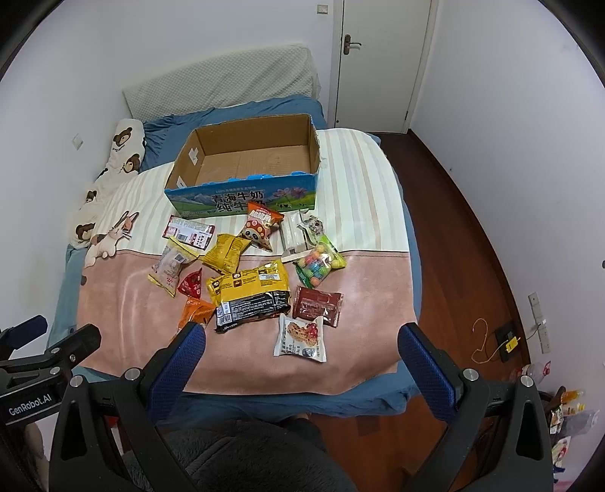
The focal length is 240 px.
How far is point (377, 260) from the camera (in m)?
0.453
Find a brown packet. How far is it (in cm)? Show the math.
Pixel: (317, 304)
Opposite edges: (293, 302), (340, 311)
Apparent size = √((340 − 293)² + (311 − 302)²) = 48 px
Physical size ≈ 8.7 cm
Depth = focal length × physical size ÷ apparent size = 240 × 8.7 ÷ 48 = 43.5 cm
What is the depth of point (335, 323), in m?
0.405
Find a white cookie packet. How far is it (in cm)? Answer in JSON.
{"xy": [301, 338], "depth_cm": 38.0}
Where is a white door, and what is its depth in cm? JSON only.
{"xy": [381, 60], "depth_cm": 130.3}
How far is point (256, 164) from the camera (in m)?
0.581
